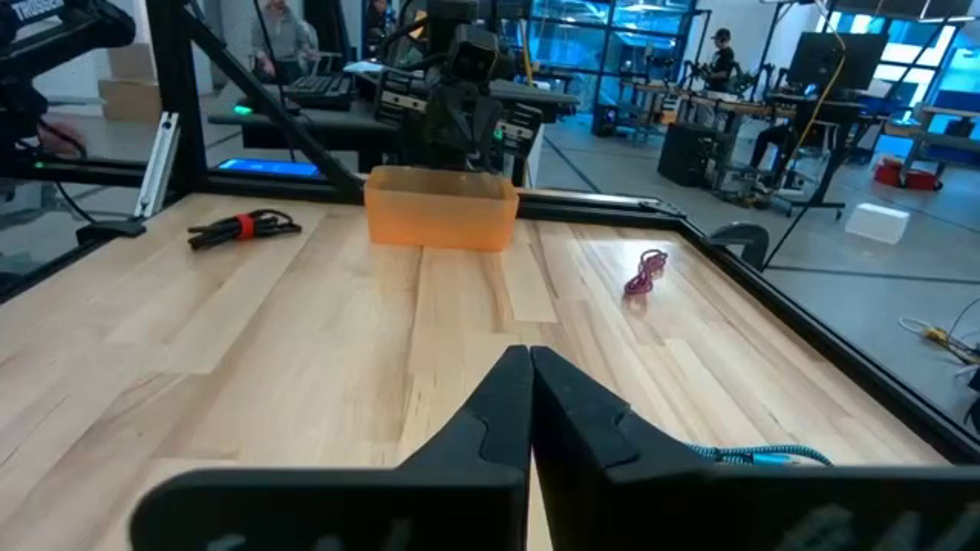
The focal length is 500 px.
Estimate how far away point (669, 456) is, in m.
0.061
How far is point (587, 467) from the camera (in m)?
0.068
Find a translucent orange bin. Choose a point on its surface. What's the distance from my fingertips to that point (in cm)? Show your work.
Where the fingertips would meet: pixel (533, 364), depth ~ 10.9 cm
Translucent orange bin: pixel (444, 208), depth ~ 57.4 cm
Forward = object depth - fingertip depth = 57.4 - 10.9 = 46.5 cm
Right of the fingertips ~ -5.7 cm
Down from the fingertips ~ -10.0 cm
Total distance = sqrt(forward**2 + right**2 + down**2) = sqrt(46.5**2 + (-5.7)**2 + (-10.0)**2) = 47.9 cm
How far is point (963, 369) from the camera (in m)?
2.162
